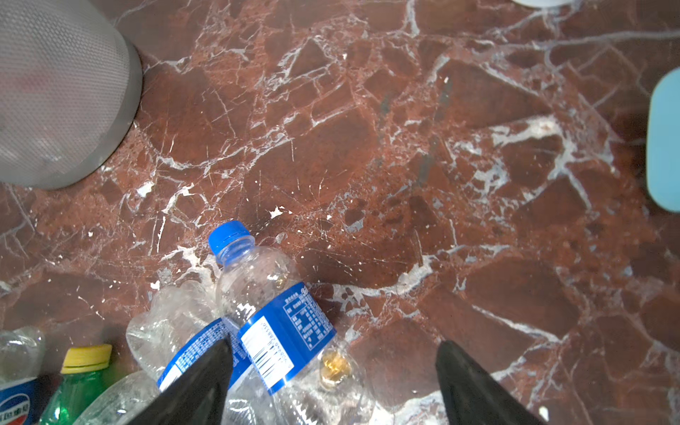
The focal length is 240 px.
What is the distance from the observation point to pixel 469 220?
0.193 meters

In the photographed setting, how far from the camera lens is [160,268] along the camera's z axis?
0.785ft

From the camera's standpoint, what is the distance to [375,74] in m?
0.235

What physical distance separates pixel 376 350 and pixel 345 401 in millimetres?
43

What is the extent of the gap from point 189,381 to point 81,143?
311mm

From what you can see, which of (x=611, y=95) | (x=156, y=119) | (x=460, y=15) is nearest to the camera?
(x=611, y=95)

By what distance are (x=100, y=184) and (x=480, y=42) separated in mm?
424

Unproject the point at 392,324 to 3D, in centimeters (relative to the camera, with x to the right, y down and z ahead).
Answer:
(4.9, 8.2, 18.9)

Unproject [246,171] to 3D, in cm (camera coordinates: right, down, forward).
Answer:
(-8.5, -4.0, 24.2)

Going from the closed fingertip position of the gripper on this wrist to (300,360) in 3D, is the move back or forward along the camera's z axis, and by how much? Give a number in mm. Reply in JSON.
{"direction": "forward", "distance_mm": 47}

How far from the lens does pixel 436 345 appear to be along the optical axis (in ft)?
0.593

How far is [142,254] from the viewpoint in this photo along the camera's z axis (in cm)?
24.6

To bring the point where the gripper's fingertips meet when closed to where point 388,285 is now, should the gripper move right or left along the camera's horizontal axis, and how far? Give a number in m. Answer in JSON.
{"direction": "right", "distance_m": 0.048}

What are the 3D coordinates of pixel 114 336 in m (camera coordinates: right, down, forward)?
(-0.212, 0.112, 0.234)

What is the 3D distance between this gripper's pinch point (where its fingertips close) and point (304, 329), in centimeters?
6.1

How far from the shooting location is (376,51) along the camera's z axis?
24.0 cm

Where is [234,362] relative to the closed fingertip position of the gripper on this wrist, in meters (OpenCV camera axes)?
(-0.066, 0.045, 0.071)

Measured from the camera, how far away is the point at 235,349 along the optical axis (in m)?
0.173

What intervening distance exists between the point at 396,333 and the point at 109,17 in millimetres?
516

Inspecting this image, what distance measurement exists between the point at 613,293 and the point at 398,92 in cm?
21.6

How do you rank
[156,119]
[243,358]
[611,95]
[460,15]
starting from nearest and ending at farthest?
[243,358], [611,95], [460,15], [156,119]

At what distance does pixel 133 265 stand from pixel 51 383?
0.133 metres

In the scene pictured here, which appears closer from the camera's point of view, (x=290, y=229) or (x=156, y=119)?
(x=290, y=229)

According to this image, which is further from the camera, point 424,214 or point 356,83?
point 356,83

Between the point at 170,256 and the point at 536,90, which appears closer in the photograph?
the point at 536,90

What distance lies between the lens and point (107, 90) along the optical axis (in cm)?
25.7

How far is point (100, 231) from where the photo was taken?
0.861ft
